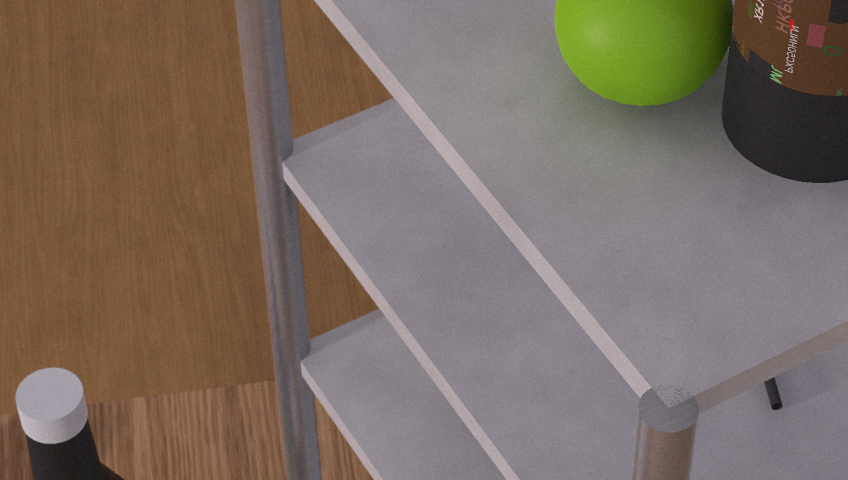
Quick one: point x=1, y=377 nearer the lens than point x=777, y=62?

No.

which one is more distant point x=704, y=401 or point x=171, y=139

point x=171, y=139

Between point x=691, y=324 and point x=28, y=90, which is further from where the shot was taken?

point x=28, y=90

